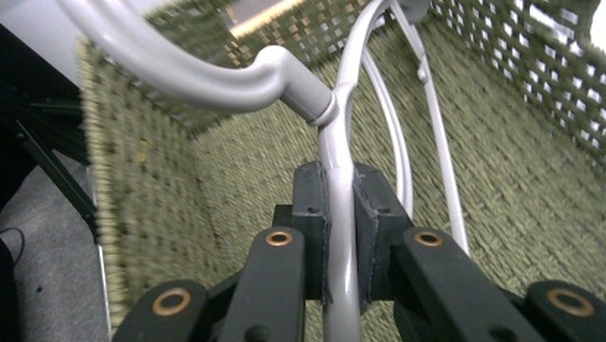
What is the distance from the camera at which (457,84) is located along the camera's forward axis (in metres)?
0.251

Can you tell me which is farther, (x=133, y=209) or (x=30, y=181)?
(x=30, y=181)

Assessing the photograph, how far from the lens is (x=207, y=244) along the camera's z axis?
0.722 ft

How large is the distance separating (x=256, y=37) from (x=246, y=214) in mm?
143

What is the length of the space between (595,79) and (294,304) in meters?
0.215

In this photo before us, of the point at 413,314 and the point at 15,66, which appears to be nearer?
the point at 413,314

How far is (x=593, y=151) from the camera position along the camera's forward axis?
198mm

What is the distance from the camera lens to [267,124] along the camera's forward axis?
284 mm

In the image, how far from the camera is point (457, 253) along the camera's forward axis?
2.65 inches

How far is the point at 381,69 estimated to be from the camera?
0.278 meters

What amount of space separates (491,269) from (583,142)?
0.102 m

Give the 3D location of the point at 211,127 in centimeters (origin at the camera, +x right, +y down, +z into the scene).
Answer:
(-8.5, -4.0, 29.6)

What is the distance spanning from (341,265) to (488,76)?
0.232m

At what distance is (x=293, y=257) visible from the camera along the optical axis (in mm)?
66

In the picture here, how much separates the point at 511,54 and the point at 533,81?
0.93 inches

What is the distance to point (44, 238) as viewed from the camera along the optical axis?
1081mm

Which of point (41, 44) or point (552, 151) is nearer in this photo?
point (552, 151)

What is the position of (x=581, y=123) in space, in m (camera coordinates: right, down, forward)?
(0.173, -0.030, 0.195)

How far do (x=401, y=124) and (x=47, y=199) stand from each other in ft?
4.474

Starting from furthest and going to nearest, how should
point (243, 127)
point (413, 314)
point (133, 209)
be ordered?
point (243, 127)
point (133, 209)
point (413, 314)

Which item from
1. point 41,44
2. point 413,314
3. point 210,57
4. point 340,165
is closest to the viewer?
point 413,314

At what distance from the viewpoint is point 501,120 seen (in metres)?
0.230

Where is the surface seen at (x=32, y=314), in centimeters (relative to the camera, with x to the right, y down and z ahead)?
(-82.4, 44.0, 96.5)
